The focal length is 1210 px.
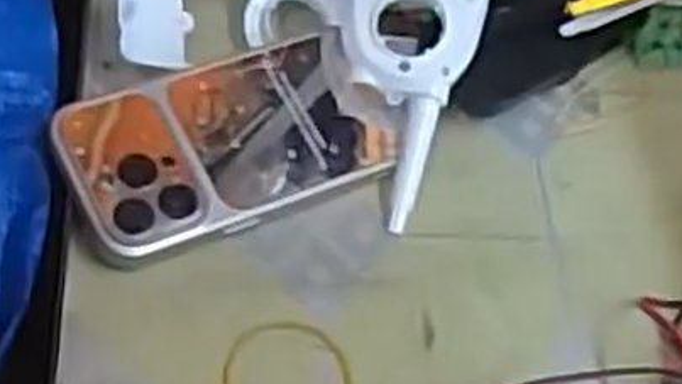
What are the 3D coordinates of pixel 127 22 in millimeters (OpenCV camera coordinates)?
(-94, -75, 524)

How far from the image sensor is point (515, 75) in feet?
1.791

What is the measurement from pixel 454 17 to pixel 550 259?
0.356 feet

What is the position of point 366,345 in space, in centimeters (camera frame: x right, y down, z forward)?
(0.9, 5.8, 46.6)

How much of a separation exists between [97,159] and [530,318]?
18.2 centimetres

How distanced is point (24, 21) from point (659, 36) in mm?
291

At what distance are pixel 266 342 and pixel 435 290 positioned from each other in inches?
2.88

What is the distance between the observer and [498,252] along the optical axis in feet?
1.667

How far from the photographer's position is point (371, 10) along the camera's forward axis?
1.675 feet

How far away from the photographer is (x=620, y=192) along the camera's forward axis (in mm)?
536

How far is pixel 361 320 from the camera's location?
47.3 cm

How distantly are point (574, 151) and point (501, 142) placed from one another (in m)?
0.033

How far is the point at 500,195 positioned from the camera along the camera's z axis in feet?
1.715

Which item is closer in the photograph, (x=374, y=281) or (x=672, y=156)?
(x=374, y=281)

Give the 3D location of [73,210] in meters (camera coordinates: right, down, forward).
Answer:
(-0.106, 0.008, 0.473)

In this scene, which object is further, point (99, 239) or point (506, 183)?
point (506, 183)

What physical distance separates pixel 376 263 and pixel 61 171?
132mm

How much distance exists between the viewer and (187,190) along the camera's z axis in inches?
18.80

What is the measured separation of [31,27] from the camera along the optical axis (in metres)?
0.519

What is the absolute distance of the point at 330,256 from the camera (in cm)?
49.1
